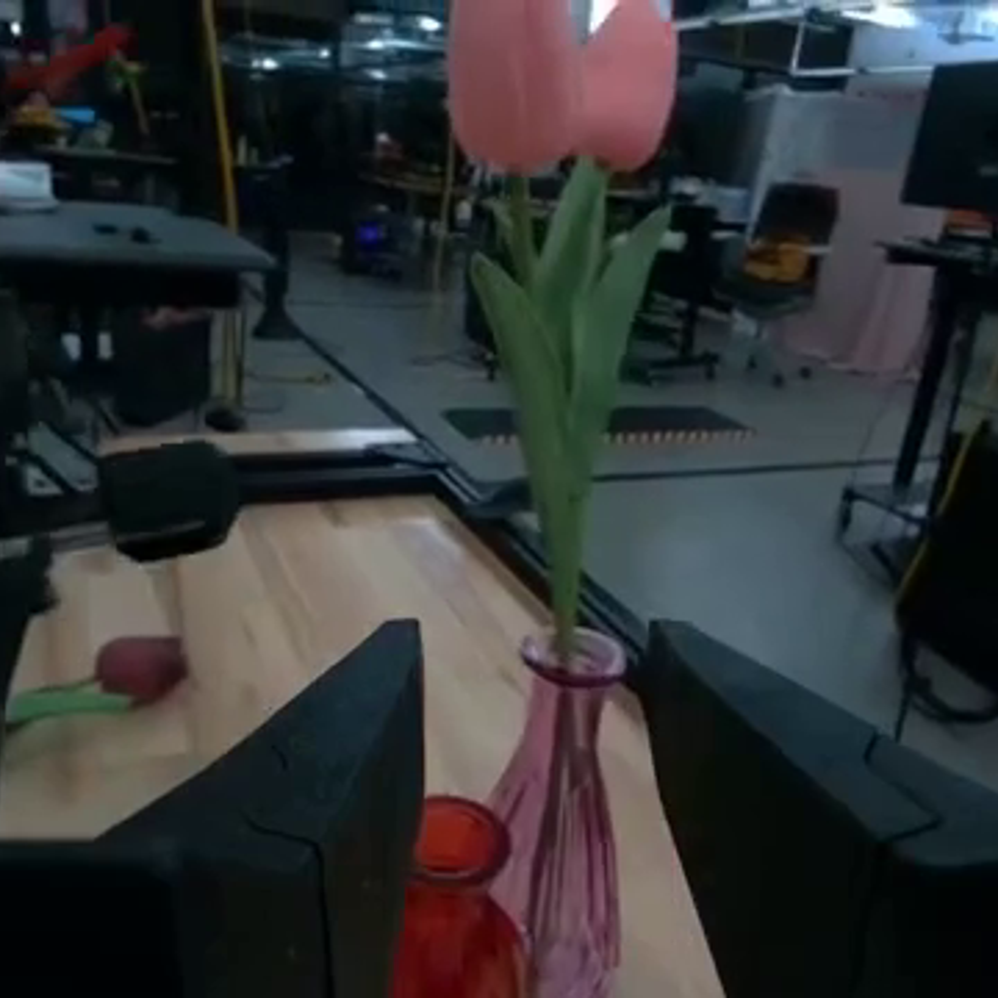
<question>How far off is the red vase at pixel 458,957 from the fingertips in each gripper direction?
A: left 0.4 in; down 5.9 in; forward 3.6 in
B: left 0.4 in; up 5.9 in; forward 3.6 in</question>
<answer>A</answer>
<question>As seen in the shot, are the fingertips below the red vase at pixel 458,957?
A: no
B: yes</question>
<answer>A</answer>
